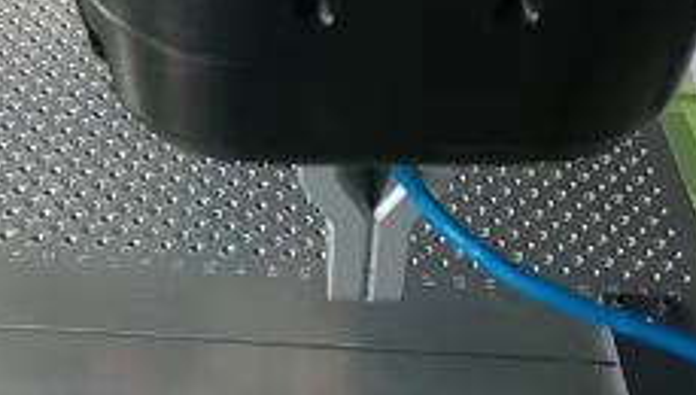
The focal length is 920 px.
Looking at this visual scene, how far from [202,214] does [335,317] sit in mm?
117

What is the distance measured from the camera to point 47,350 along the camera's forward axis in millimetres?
516

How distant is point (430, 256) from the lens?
60.4 centimetres

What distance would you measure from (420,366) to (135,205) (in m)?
0.214

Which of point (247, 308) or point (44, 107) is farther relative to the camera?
point (44, 107)

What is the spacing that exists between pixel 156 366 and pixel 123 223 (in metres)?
0.113

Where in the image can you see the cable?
(618, 323)

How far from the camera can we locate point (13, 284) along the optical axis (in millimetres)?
545

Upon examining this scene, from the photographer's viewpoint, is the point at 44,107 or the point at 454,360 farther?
the point at 44,107

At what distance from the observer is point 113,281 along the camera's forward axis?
0.557 m

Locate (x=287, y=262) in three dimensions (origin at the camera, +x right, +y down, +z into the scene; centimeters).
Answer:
(-3.9, 4.2, 58.5)

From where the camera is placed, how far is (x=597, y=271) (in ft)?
2.013

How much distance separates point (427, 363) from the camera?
21.43 inches

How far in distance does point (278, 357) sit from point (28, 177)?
21.5 centimetres

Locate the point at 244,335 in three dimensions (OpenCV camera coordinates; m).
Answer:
(-0.061, 0.082, 0.541)

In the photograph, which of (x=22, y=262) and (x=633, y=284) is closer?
(x=22, y=262)

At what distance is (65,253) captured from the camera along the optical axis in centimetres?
56.7

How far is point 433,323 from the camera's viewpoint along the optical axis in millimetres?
565
